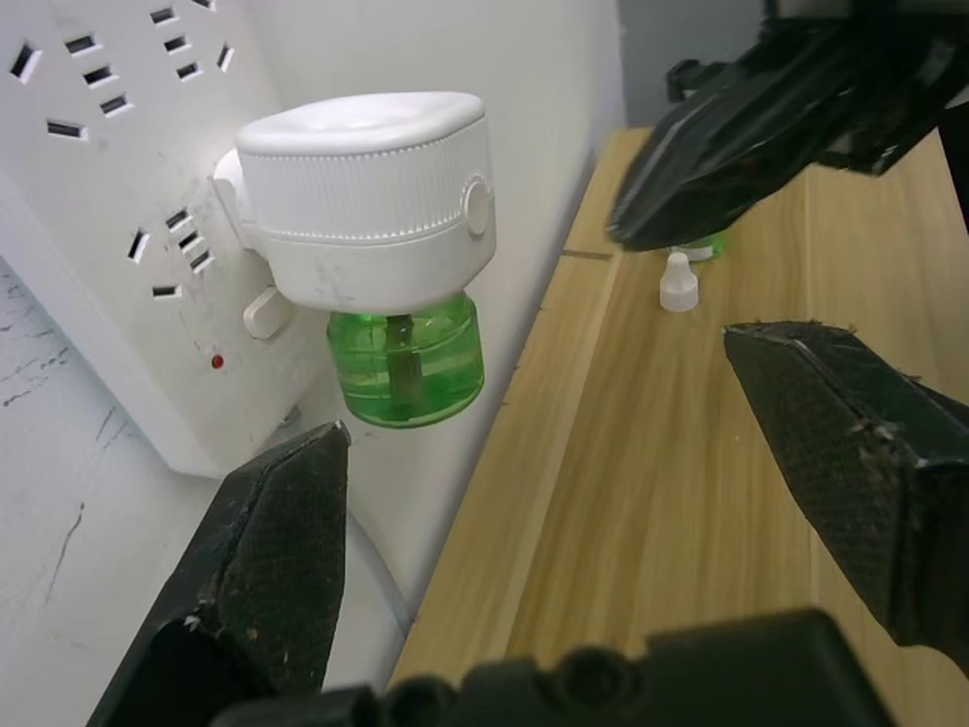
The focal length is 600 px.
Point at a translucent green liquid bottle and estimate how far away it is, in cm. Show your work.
Pixel: (412, 370)
Edges: (340, 376), (480, 352)
Size in pixels = sqrt((480 - 340)**2 + (376 - 352)**2) = 142 px
Actual size ~ 3.8 cm
Distance = focal length * actual size / size in pixels = 600 * 3.8 / 142 = 16.1 cm
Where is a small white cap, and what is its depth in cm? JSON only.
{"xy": [677, 287], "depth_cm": 36.2}
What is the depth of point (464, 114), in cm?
12.3
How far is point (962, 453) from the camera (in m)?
0.061
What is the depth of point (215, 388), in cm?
15.0
